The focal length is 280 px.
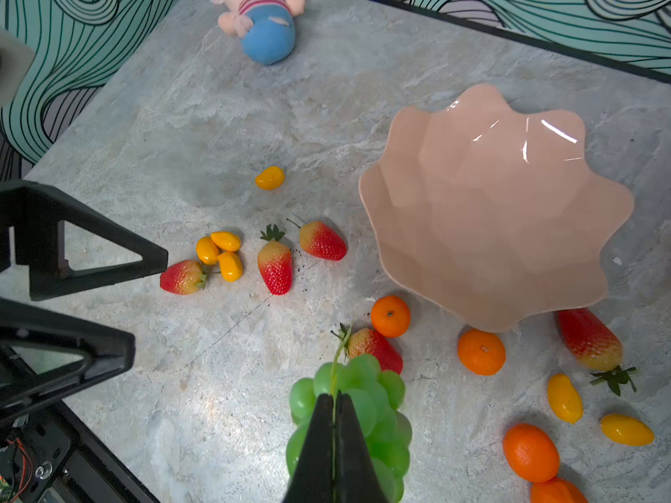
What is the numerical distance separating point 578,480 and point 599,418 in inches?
2.25

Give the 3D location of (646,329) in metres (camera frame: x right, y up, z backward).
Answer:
(0.317, -0.075, -0.293)

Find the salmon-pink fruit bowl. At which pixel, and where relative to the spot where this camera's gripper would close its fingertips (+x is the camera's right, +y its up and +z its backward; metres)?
(493, 208), offset (0.192, 0.097, -0.248)

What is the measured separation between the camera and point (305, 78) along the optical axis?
44.4 centimetres

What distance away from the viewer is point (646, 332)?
292 millimetres

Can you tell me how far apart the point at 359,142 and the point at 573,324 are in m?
0.31

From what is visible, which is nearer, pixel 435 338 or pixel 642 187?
pixel 435 338

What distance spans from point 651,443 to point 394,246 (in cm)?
28.8

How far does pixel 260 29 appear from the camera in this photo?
0.40 meters

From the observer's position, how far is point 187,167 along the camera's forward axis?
0.42 m

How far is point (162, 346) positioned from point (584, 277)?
0.46m

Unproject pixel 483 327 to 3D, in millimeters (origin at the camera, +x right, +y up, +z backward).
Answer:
(128, -62, -248)

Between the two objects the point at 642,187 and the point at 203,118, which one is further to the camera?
the point at 203,118

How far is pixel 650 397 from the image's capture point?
0.28 meters

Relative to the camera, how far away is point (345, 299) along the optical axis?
1.105ft

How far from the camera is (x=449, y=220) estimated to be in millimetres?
346

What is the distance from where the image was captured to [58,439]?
317 millimetres

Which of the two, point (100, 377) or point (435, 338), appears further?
point (435, 338)
